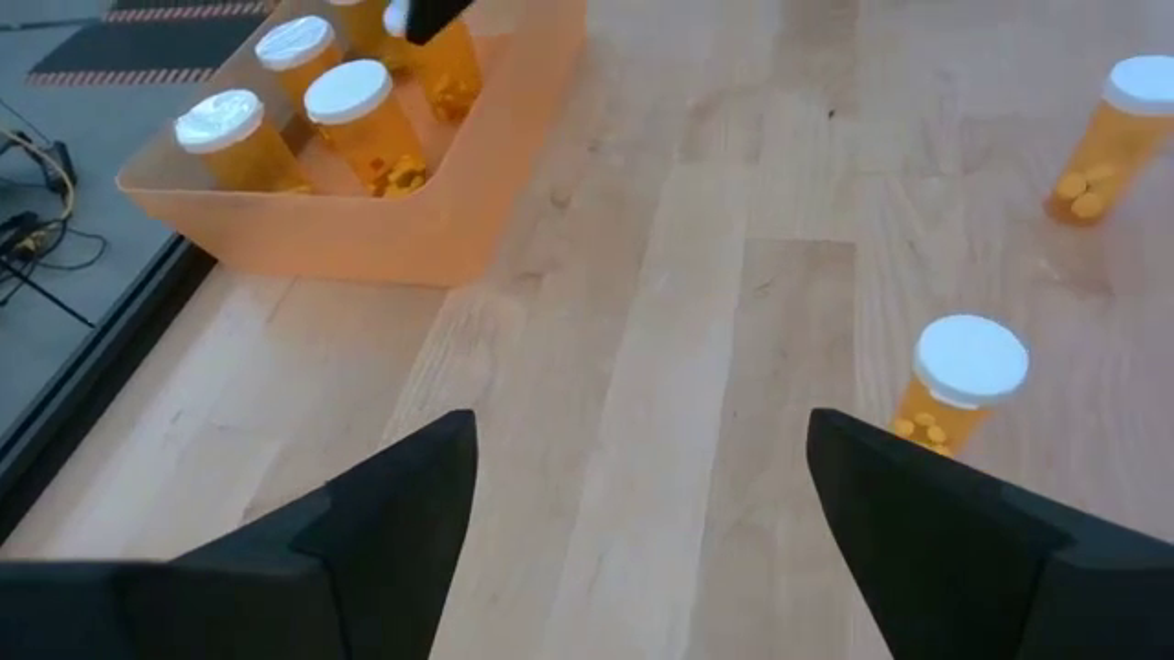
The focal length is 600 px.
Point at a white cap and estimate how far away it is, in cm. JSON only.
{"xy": [226, 116], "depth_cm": 30.4}
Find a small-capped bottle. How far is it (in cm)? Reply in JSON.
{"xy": [353, 107], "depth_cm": 28.7}
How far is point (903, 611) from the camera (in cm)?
8.1
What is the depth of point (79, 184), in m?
2.153
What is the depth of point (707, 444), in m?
0.225
